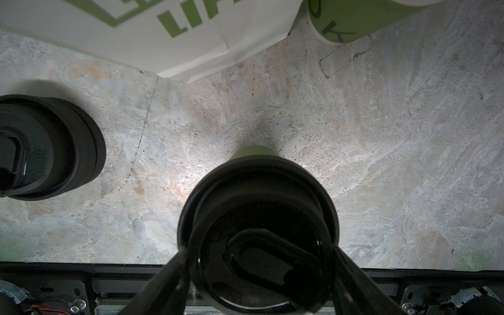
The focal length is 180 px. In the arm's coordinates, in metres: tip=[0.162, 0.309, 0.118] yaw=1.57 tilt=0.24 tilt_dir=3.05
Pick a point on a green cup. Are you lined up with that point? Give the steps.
Green cup: at (342, 20)
Spot straight below the gripper: (257, 256)
Error right in the picture ≈ 0.063 m
Error up in the picture ≈ 0.132 m
Picture right, in the arm's axes = (cos(yaw), sin(yaw)) = (cos(1.57), sin(1.57)) = (0.001, 1.000)
Picture up, in the arm's axes = (-sin(yaw), cos(yaw)) = (-1.000, 0.001)
Move = error right * picture right + error up * picture up = 0.063 * (0.001, 1.000) + 0.132 * (-1.000, 0.001) = (-0.132, 0.063) m
Target = tip + move = (0.162, 0.309) + (-0.132, 0.063) = (0.030, 0.372) m
Length of the move = sqrt((-0.132)^2 + 0.063^2) = 0.146 m
Lined up (within 0.02 m)? 0.146 >= 0.02, so no
